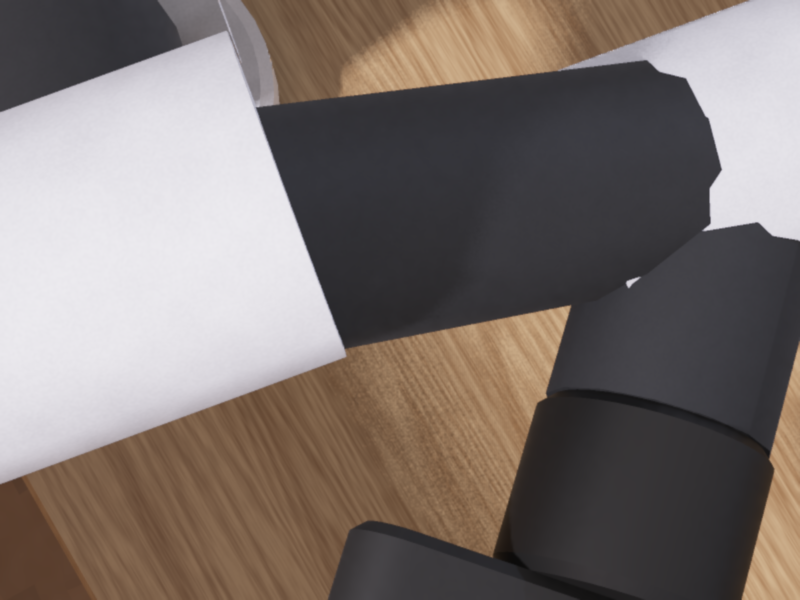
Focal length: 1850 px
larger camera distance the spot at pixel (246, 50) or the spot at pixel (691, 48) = the spot at pixel (246, 50)
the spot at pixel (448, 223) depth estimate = 15 in
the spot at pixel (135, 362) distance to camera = 14 in
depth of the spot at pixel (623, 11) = 25 in
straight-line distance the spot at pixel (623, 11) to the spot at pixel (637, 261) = 9 in
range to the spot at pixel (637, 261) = 17 in
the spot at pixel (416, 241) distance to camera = 15 in
